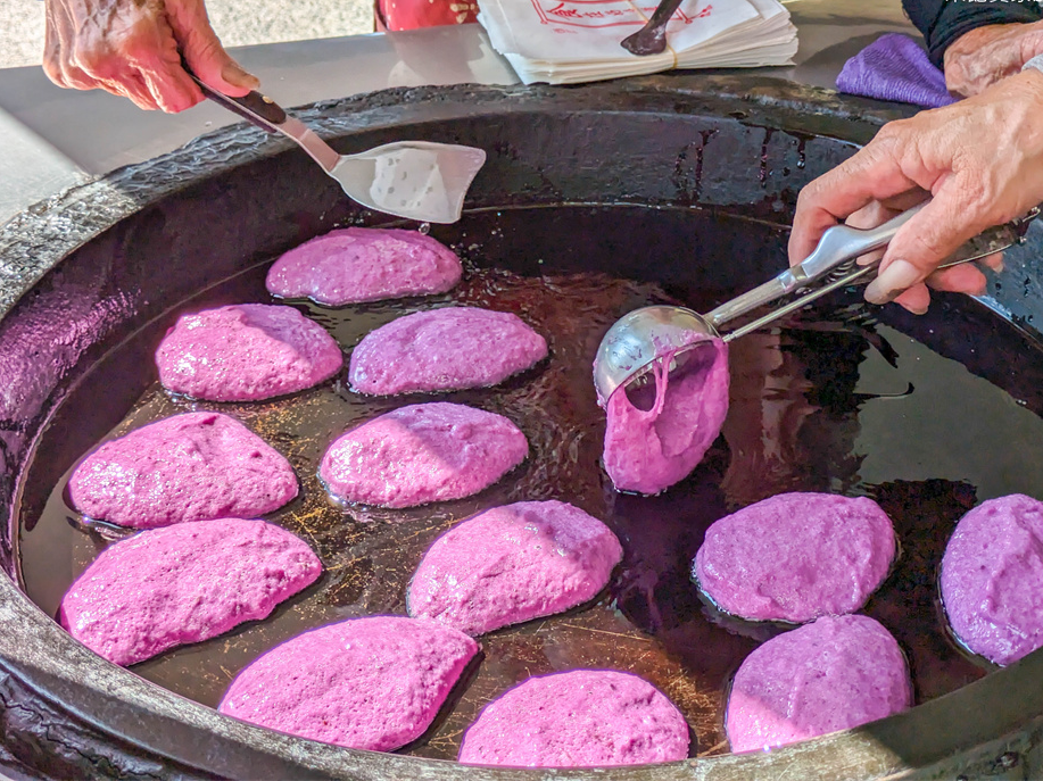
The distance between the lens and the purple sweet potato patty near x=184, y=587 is 66 cm.
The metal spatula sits 83 cm from the camera.
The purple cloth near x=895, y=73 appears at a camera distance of 90 cm.
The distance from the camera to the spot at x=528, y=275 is 86 cm.
